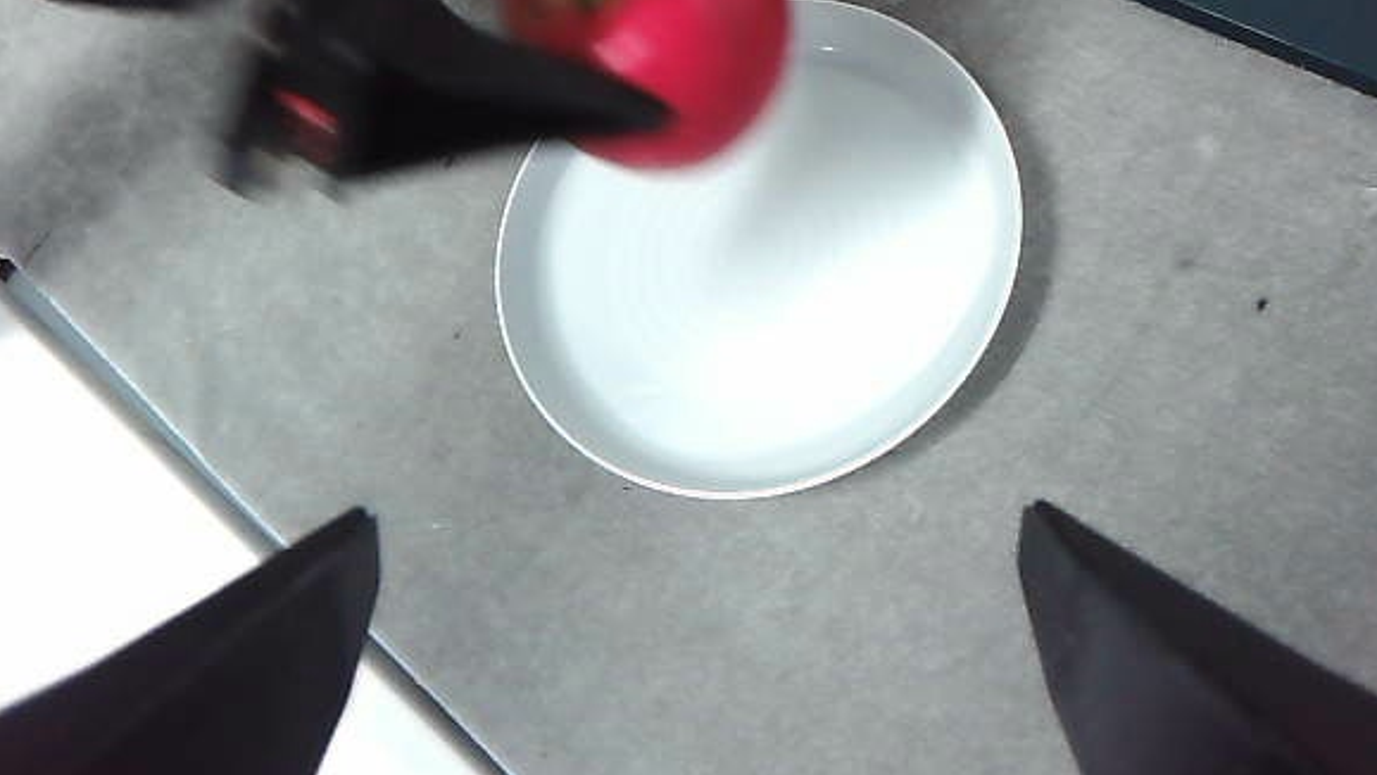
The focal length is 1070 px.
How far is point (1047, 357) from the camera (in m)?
0.34
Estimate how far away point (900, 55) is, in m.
0.38
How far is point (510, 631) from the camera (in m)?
0.36
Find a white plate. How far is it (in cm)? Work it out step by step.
Location: (736, 326)
Endpoints: (534, 399), (1001, 134)
Size in pixels = √((1001 - 534)² + (399 - 134)²) = 537 px
Real size ≈ 18.2 cm
Distance = focal length · real size / size in pixels = 1070 · 18.2 / 537 = 36.3 cm
